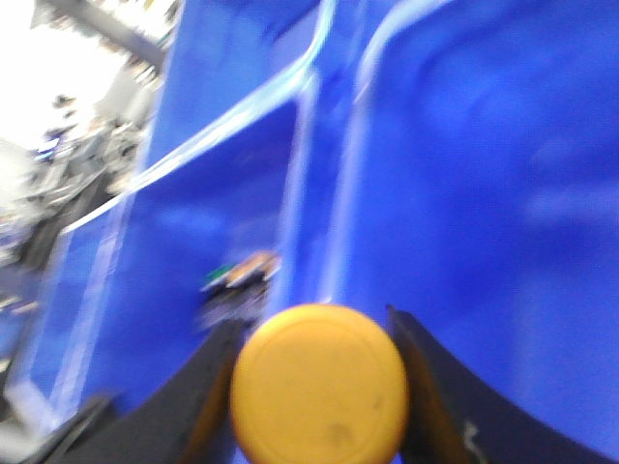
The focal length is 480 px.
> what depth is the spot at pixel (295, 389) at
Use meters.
Around 0.101 meters.
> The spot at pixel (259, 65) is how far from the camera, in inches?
Around 30.9 inches.
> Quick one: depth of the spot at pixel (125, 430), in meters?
Around 0.071 meters.
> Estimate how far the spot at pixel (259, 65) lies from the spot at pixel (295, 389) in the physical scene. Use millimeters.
Around 746 millimeters.
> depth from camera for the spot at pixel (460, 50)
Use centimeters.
Around 27.0 centimeters.
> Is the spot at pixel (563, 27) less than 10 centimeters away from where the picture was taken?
No.
